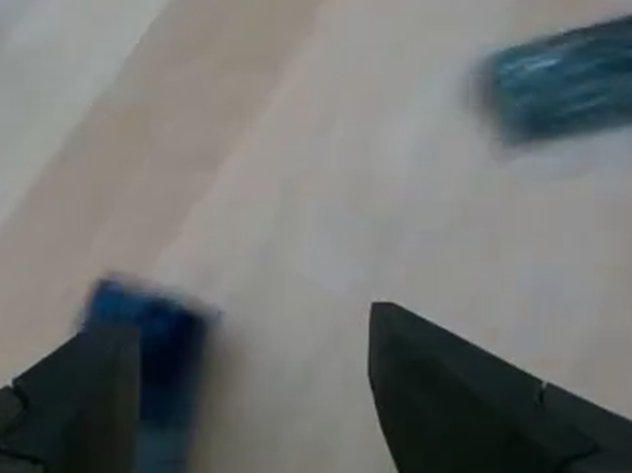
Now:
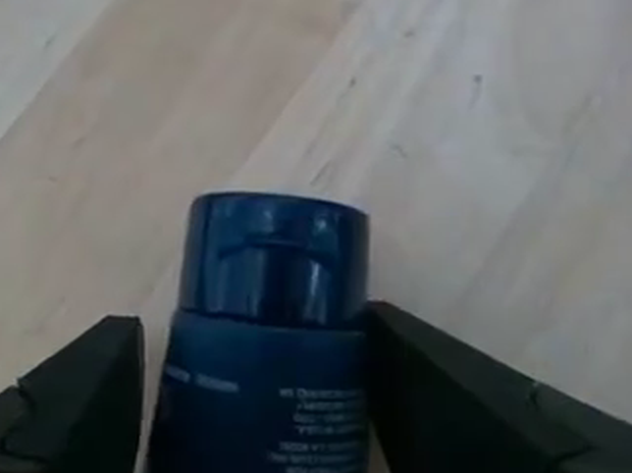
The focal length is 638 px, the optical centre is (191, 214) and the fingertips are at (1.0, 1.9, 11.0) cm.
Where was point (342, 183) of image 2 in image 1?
[218, 285]
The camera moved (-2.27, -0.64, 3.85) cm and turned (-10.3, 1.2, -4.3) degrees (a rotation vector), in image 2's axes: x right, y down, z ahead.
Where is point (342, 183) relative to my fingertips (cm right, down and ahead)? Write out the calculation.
In image 1: (218, 285)
Lens distortion: small
Corrected for the turn = (218, 285) rotated by (10.3, -1.2, 4.3) degrees = (203, 171)
Shift in x = 203 - 342 = -139 px
Pixels from centre = 203 - 191 = 12 px
Depth = (focal length * move right - pixels from centre * move ahead) / shift = (638 * (-2.27) - 12 * 3.85) / (-139) = (-1448.26 - 46.2) / (-139) = -1494.46 / (-139) = 10.8 cm
Right of the camera = (x - centre x) * depth / focal length = (342 - 191) * 10.8 / 638 = 2.6 cm
Down from the camera = (y - centre y) * depth / focal length = (183 - 214) * 10.8 / 638 = -0.5 cm
From the fingertips = (right, down, depth) - fingertips = (2.6, -0.5, 10.8) - (1.0, 1.9, 11.0) = (1.6, -2.4, -0.2) cm
Between the fingers? no
